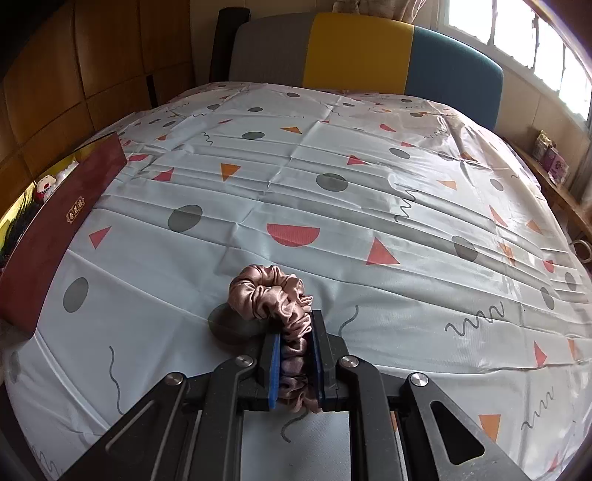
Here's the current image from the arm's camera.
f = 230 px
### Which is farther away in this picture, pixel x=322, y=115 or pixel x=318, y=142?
Pixel x=322, y=115.

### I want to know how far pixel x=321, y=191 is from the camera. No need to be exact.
About 198 mm.

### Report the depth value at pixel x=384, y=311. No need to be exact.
About 129 mm.

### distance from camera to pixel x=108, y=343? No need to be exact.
About 100 mm.

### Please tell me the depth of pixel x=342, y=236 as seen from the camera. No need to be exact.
About 165 mm.

